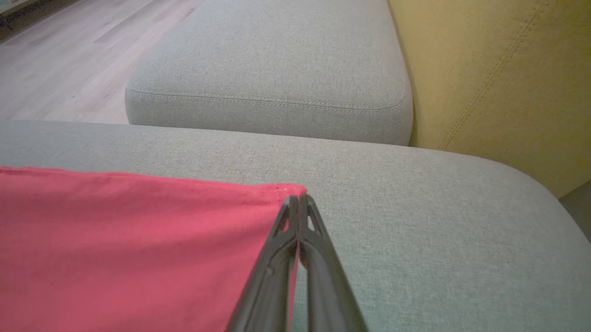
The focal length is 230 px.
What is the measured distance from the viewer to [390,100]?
370 millimetres

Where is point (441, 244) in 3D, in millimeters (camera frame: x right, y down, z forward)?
(122, 51, 189)

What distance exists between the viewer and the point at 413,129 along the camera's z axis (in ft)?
1.367

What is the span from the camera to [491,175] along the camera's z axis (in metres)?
0.251

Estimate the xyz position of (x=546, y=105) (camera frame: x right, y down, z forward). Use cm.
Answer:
(30.6, -9.5, 26.0)

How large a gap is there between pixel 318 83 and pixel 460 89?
20.5 centimetres

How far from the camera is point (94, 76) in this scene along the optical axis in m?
1.060

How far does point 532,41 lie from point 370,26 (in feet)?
1.101

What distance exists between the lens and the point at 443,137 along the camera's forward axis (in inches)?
14.24

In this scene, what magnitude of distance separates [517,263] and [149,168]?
35.3cm

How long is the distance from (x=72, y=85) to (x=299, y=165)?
1384 millimetres

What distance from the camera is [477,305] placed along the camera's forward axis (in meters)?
0.161

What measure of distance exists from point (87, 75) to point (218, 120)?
47.26 inches

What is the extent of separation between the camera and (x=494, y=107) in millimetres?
288

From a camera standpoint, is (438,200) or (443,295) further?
(438,200)

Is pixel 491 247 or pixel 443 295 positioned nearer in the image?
pixel 443 295

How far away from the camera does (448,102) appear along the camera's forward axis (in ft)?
1.105

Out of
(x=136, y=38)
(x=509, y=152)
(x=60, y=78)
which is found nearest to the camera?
(x=509, y=152)

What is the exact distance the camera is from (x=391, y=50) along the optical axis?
1.455 ft

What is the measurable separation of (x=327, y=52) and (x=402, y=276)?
38.8 cm

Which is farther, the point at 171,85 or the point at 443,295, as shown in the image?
the point at 171,85

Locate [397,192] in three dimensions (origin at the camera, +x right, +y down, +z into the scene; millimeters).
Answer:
(100, 8, 224)

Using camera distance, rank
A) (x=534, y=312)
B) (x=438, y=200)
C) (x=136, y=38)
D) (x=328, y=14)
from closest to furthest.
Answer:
(x=534, y=312) < (x=438, y=200) < (x=328, y=14) < (x=136, y=38)
